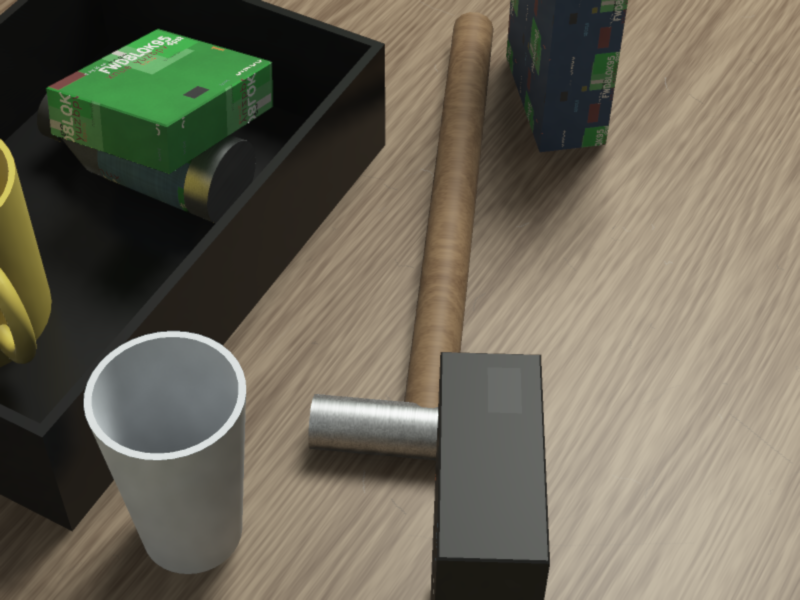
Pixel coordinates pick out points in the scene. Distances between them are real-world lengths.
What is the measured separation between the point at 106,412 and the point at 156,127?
16.9cm

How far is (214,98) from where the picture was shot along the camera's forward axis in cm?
72.5

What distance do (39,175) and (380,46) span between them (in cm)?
20.9

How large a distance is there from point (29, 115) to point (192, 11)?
11.6 centimetres

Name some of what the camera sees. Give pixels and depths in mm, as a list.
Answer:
- cup (170, 415): 629 mm

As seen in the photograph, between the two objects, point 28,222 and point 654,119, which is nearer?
point 28,222

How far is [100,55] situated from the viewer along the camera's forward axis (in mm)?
877

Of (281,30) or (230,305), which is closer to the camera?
(230,305)

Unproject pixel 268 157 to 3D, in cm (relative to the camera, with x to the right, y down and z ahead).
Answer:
(-7.6, -8.2, 81.7)

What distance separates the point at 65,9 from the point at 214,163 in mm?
162

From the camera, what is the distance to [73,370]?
2.342 ft

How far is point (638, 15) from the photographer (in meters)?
0.910

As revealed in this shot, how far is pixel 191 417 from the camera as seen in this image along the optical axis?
2.071ft

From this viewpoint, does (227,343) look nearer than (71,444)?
No

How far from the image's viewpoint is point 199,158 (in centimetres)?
75.0

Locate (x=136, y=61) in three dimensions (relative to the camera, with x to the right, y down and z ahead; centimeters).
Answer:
(-14.1, -12.7, 75.5)

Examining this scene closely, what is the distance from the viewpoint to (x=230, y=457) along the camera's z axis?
0.583 metres

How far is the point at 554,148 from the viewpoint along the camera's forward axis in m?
0.824
